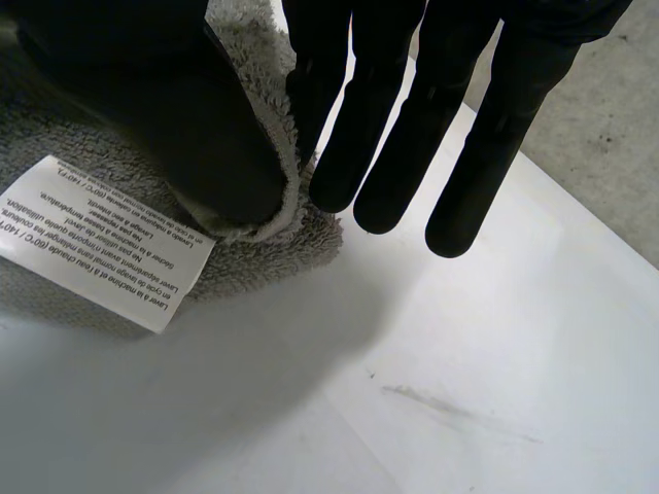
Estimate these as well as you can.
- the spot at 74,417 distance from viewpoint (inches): 3.9
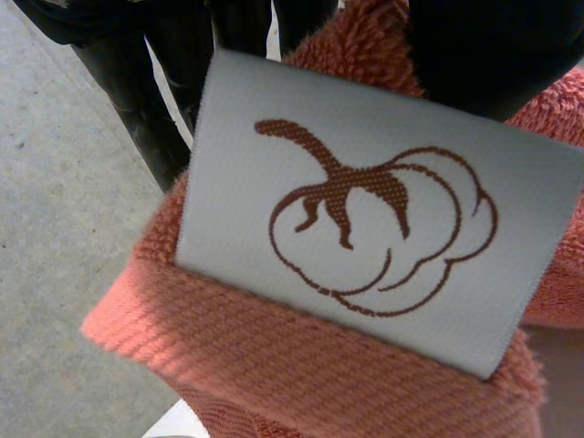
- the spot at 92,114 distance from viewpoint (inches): 24.1
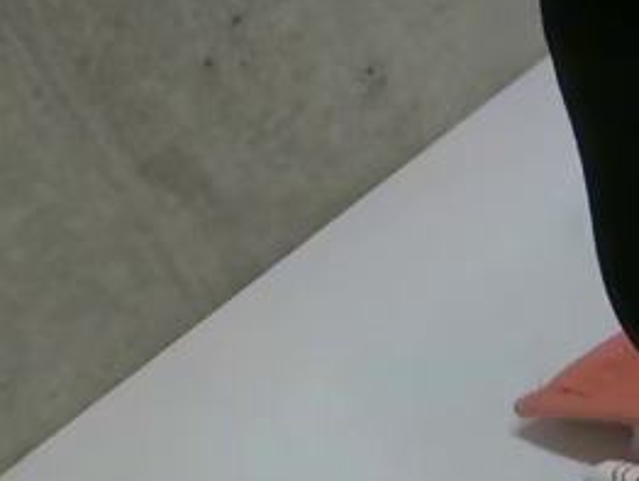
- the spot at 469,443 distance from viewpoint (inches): 15.5
